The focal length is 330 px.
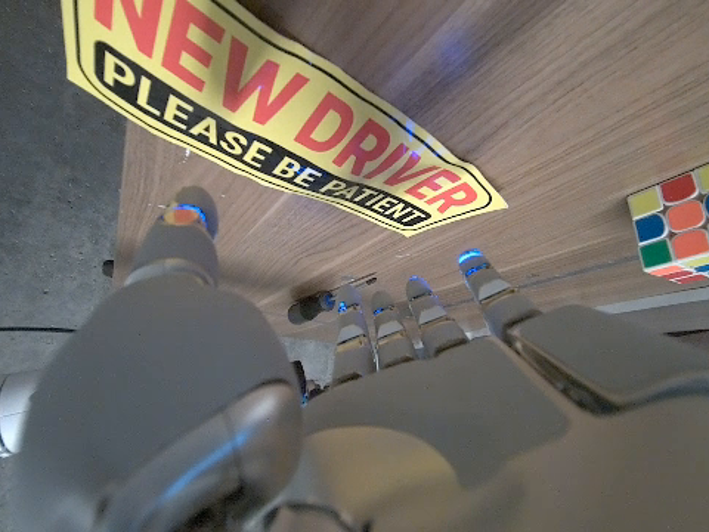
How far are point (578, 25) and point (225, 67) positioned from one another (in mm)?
156

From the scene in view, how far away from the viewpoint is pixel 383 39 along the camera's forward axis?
0.150 meters

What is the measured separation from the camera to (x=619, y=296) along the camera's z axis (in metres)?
0.491

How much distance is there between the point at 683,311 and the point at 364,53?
55.0cm

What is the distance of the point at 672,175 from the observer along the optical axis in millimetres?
238

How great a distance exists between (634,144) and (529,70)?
10.0 cm

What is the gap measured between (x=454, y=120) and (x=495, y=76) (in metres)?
0.029

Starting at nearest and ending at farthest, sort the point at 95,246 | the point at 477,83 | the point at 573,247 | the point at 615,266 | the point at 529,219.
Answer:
the point at 477,83 < the point at 529,219 < the point at 573,247 < the point at 615,266 < the point at 95,246

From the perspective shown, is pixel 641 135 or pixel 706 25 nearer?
pixel 706 25

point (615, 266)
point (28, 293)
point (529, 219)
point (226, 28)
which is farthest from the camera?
point (28, 293)

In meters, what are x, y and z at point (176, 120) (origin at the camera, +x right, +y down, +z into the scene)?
(-0.102, -0.076, 0.187)

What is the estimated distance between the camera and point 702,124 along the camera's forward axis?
7.69 inches

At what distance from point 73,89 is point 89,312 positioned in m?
0.462

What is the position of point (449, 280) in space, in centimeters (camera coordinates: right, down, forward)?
(12.6, 1.8, 44.2)

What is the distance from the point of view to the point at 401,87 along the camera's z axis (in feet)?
0.566

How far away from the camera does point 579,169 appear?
0.760 feet

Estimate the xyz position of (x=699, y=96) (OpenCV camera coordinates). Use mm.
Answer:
(176, -79, 179)

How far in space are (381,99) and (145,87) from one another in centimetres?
12.2

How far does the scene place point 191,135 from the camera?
0.649ft

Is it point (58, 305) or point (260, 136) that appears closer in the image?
point (260, 136)

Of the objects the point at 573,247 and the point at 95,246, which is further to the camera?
the point at 95,246

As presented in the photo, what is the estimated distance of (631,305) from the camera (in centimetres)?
50.7

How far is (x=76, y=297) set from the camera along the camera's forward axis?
64.4 centimetres
